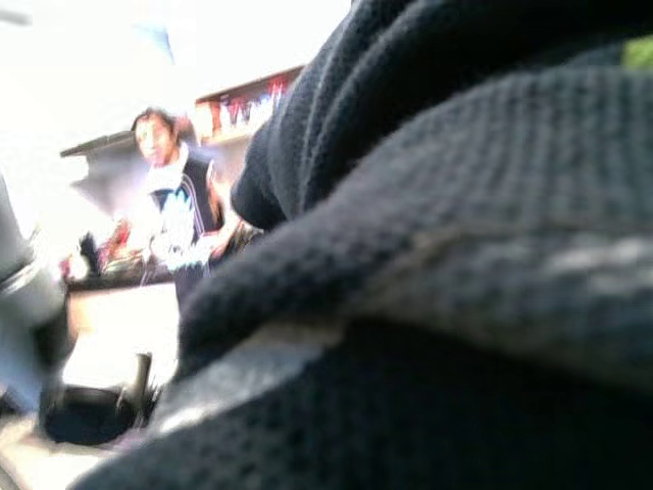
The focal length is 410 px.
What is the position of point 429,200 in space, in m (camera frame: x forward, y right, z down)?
(0.065, 0.016, -0.006)

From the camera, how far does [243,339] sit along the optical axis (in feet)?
0.247

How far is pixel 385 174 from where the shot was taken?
0.077 m

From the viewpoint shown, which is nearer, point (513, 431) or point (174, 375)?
point (513, 431)

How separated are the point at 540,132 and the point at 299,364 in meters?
0.054

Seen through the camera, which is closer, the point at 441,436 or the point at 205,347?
the point at 441,436

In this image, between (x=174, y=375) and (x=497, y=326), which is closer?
(x=497, y=326)

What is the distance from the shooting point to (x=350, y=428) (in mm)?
61

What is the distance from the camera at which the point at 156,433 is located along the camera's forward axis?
0.227 ft

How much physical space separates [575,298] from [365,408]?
0.108 feet

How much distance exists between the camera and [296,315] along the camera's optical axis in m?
0.071

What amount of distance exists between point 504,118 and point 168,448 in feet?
0.253

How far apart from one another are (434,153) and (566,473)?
4.7cm

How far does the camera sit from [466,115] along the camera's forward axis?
0.203 feet

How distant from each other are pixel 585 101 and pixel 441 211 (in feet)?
0.097

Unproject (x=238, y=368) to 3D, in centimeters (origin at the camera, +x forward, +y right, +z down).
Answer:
(7.2, -1.5, 2.2)

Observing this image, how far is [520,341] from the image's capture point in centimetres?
5.4

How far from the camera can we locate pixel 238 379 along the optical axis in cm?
7.0

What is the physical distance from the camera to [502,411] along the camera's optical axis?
0.186 ft

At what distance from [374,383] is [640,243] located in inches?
1.55

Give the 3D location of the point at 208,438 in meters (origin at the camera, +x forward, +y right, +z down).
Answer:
(0.064, -0.018, 0.031)
